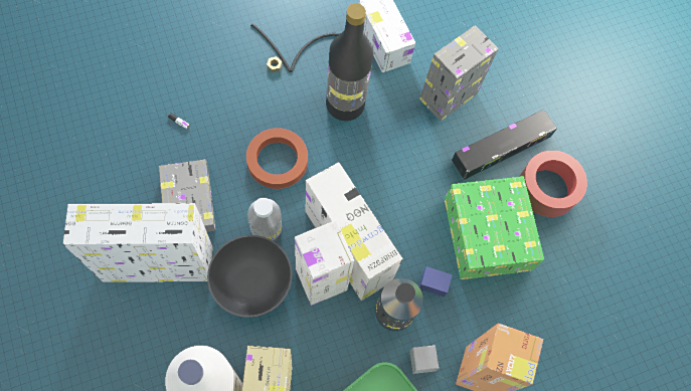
Query: closer one? the bowl near (249, 275) / point (611, 72)
Result: the bowl near (249, 275)
Query: is the block near (436, 281) closer than 0.7 m to the camera
Result: no
Query: How far off is point (302, 149) from whoever took this picture?
Result: roughly 1.32 m
Query: Taking 0.6 m as the threshold, is the box near (386, 31) beyond it from the camera?
Result: yes
Query: How far away does point (613, 329) sit from the point where this was shot?
Result: roughly 1.25 m
Query: Checking: how far is point (418, 264) from my camera right now?
Result: roughly 1.28 m
